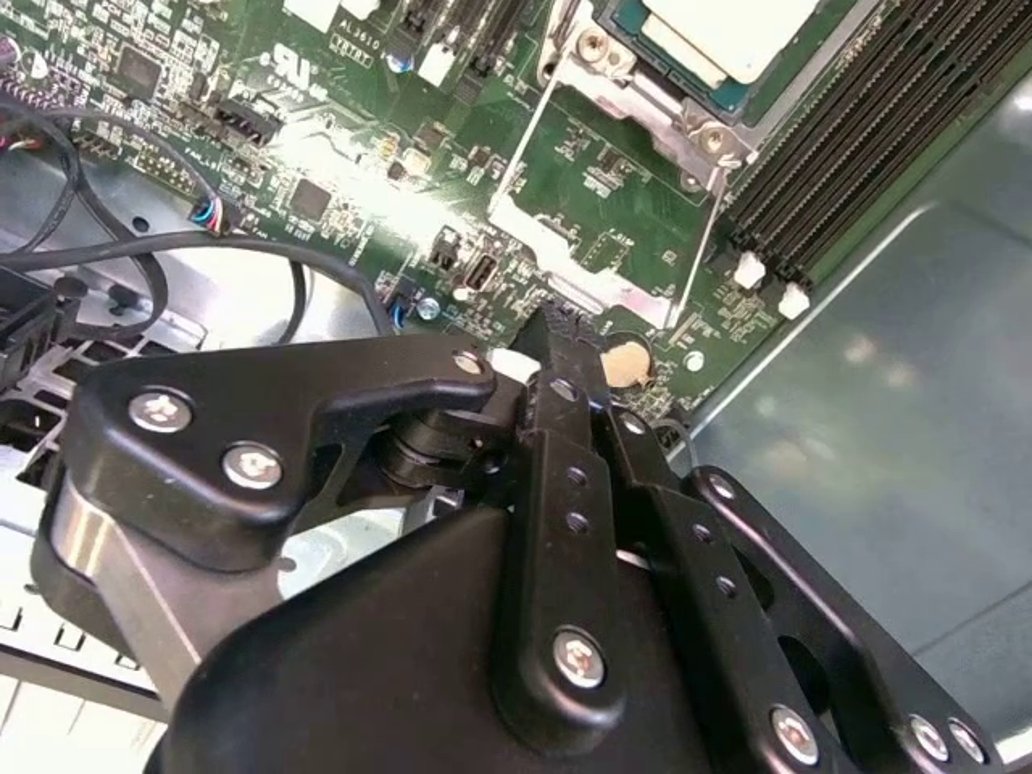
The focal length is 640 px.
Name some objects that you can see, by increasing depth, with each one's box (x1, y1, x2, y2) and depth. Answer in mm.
1. black memory slot: [471, 0, 531, 77], 179 mm
2. black cable: [40, 106, 219, 200], 190 mm
3. black cable: [0, 100, 82, 253], 191 mm
4. green motherboard: [0, 0, 1027, 418], 197 mm
5. black memory slot: [729, 0, 943, 226], 204 mm
6. black cable: [73, 176, 169, 340], 209 mm
7. black cable: [0, 231, 393, 335], 210 mm
8. black cable: [277, 260, 308, 343], 225 mm

